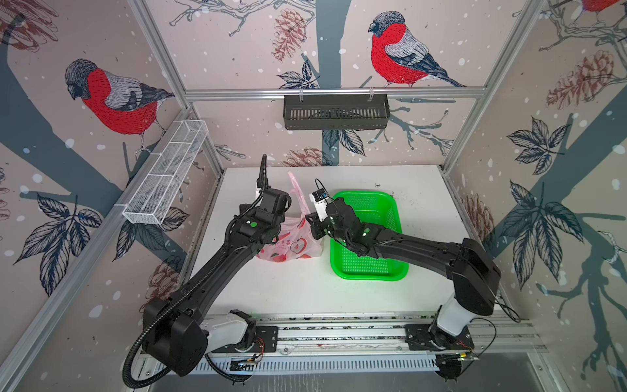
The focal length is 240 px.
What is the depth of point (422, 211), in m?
1.088
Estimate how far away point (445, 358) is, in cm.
71.4
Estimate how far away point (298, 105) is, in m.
0.958
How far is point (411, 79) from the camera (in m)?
0.952
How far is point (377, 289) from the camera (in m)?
0.849
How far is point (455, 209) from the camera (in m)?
1.087
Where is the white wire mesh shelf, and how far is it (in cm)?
(165, 170), 81.0 cm
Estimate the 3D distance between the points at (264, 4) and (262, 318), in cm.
105.0
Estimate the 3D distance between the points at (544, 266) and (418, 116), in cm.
70.7
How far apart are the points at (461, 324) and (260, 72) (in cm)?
104.0
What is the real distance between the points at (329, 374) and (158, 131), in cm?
97.8
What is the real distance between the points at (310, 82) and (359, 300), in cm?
85.3
